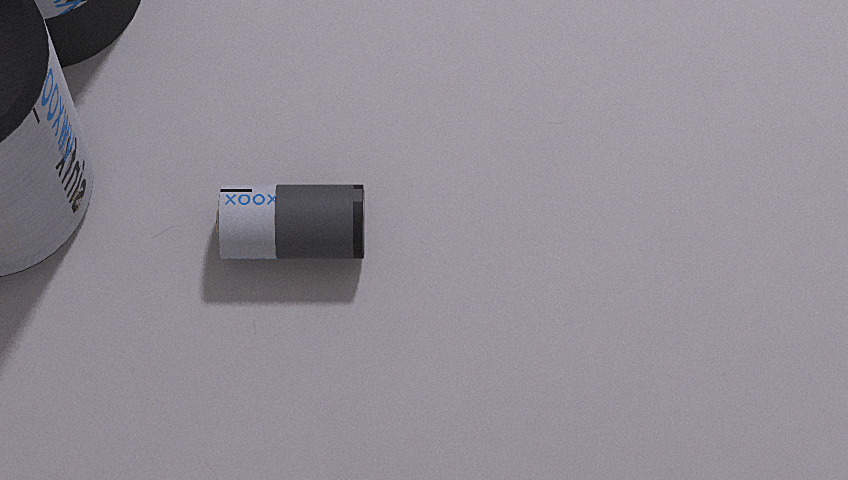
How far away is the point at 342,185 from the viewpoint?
2.428 feet

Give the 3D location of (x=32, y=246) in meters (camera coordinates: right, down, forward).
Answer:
(-0.135, 0.002, 0.730)

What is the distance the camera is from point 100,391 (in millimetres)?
734

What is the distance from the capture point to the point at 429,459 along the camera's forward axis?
727 millimetres

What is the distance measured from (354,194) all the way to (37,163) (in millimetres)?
113

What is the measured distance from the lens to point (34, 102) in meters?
0.66

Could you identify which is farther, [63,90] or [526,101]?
[526,101]

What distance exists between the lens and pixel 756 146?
0.77 m

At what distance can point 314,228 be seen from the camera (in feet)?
2.40

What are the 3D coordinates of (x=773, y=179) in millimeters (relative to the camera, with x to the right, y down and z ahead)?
(126, -22, 764)

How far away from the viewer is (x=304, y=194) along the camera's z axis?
734mm

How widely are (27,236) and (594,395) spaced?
0.20m

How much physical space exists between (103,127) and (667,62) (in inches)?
8.15

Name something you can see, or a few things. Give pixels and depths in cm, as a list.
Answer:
- battery (291, 222): 73.0 cm

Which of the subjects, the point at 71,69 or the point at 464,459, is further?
the point at 71,69

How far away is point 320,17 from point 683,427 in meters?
0.20

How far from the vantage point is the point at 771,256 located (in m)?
0.75
